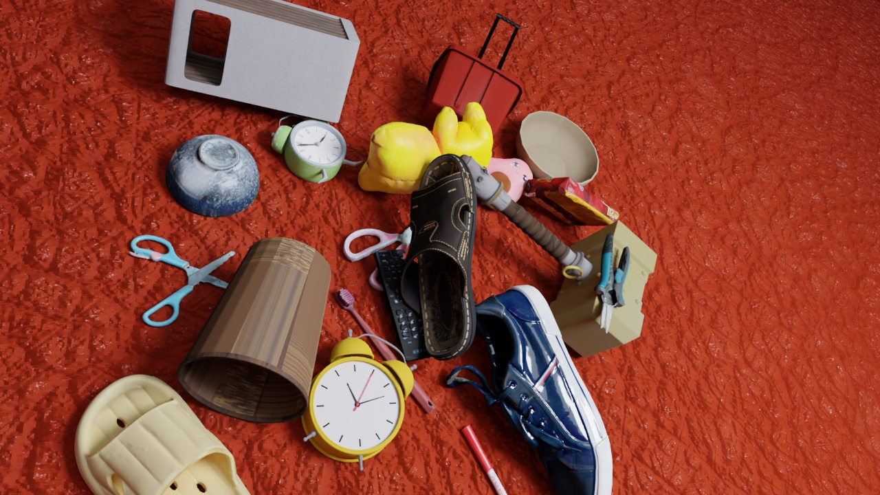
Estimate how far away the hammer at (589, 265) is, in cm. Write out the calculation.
Edge pixels: (465, 155), (588, 357)
True size parallel to the image plane ≈ 33.3 cm
Apparent size = √((588 - 465)² + (357 - 155)²) = 237 px
Focal length ≈ 630 px
Depth = focal length · true size / apparent size = 630 · 33.3 / 237 = 88.5 cm
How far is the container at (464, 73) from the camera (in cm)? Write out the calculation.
Edge pixels: (496, 14), (496, 132)
True size parallel to the image plane ≈ 19.1 cm
Apparent size = 132 - 14 = 118 px
Depth = focal length · true size / apparent size = 630 · 19.1 / 118 = 102.0 cm
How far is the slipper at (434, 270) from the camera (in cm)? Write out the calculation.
Edge pixels: (441, 155), (439, 359)
True size parallel to the image plane ≈ 25.5 cm
Apparent size = √((441 - 439)² + (359 - 155)²) = 204 px
Depth = focal length · true size / apparent size = 630 · 25.5 / 204 = 78.8 cm
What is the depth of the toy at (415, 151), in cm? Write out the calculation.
Edge pixels: (358, 175), (493, 136)
True size parallel to the image plane ≈ 20.0 cm
Apparent size = √((493 - 358)² + (175 - 136)²) = 141 px
Depth = focal length · true size / apparent size = 630 · 20.0 / 141 = 89.4 cm
